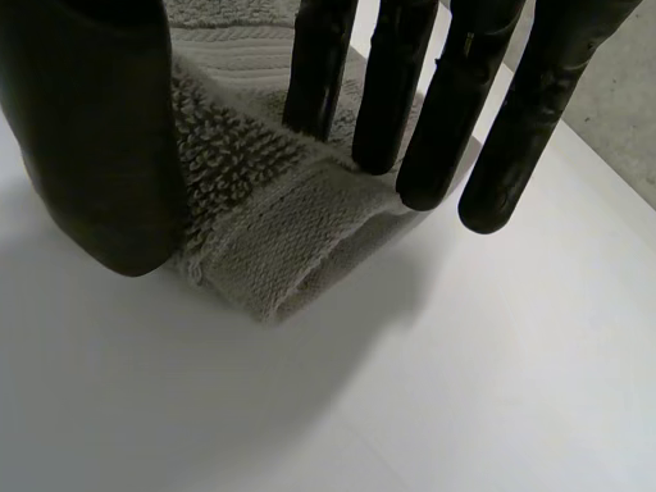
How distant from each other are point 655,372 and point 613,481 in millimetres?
101

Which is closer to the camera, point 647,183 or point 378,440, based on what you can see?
point 378,440

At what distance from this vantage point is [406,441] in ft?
0.497

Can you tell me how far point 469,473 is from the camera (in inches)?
6.25

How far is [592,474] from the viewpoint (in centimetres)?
19.1

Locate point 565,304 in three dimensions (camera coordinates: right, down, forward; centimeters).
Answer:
(11.8, 2.9, 25.0)

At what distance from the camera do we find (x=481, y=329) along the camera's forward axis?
19.9 centimetres

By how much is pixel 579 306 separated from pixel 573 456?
0.300 feet

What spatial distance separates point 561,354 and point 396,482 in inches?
4.57

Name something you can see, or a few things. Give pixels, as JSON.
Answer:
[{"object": "towel", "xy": [281, 222]}]

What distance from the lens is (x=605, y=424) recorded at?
0.212 metres

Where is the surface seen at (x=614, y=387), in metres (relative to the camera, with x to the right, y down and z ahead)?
(0.133, 0.066, 0.232)

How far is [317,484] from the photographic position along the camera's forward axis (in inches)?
5.10

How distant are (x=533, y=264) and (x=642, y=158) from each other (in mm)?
390

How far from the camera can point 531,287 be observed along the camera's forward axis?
23.7cm

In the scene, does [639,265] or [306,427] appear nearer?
[306,427]

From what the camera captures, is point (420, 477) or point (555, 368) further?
point (555, 368)

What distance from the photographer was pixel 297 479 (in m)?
0.128
